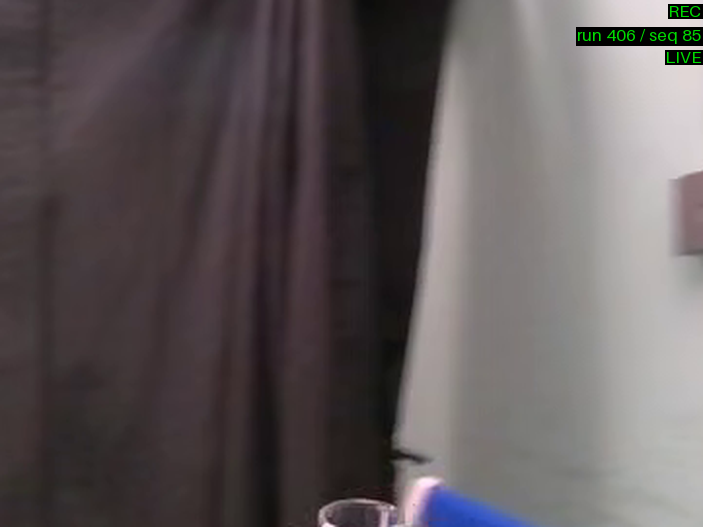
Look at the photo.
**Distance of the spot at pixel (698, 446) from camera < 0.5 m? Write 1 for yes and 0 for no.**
0

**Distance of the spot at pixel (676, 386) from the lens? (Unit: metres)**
Around 0.89 m.

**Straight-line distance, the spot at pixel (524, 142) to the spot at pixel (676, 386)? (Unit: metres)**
Around 0.46 m.

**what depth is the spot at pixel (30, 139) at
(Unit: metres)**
Around 1.22 m.

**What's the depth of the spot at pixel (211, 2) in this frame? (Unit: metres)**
Around 1.30 m.

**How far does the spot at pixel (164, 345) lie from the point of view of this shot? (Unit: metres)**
Around 1.25 m.

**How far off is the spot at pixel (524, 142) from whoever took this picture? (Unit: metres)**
Around 1.20 m.

